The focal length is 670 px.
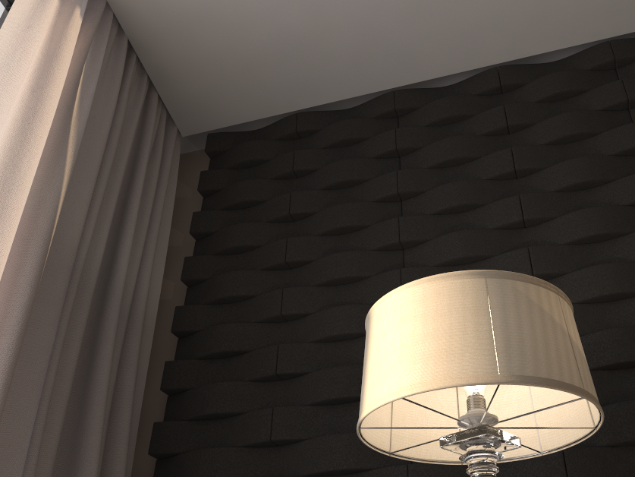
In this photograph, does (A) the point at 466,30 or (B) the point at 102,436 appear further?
(A) the point at 466,30

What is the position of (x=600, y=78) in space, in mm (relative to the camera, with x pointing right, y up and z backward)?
(987, 558, -2235)

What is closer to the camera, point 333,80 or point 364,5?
point 364,5

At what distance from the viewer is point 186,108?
8.81 ft

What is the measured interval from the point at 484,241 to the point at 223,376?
926mm

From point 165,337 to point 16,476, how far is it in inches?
34.0

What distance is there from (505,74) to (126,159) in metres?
1.37

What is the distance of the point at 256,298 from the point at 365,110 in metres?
0.85

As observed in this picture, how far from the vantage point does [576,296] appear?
183 centimetres

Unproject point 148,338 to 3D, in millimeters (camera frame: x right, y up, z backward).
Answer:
(-562, -333, -2312)

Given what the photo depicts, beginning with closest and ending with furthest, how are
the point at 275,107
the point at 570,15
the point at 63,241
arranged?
the point at 63,241 → the point at 570,15 → the point at 275,107

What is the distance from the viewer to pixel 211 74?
2.53 m

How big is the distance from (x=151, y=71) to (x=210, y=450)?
1383 mm

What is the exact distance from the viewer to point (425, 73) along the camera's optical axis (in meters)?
2.46

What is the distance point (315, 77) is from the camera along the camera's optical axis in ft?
8.23

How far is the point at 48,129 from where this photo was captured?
6.06ft

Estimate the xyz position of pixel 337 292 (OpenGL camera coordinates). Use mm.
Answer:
(65, -173, -2172)

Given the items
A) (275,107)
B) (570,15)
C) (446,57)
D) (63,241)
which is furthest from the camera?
(275,107)

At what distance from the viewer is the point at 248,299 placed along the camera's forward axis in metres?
2.28

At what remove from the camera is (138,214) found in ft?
7.93

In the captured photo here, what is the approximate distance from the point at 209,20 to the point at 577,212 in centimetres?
139

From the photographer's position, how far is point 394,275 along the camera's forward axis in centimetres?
208

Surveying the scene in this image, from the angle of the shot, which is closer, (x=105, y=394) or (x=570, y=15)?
(x=105, y=394)
